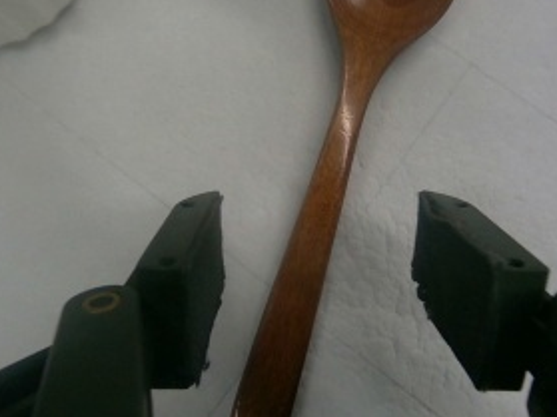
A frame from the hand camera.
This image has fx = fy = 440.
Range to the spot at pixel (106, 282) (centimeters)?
13.2 cm.
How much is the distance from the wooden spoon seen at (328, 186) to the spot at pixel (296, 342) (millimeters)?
45 mm.
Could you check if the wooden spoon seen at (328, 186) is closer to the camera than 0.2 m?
Yes.
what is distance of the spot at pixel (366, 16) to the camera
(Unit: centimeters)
12.7 cm.
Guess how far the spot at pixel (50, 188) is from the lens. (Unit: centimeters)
13.5 cm.
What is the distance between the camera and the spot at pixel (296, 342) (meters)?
0.123 m.
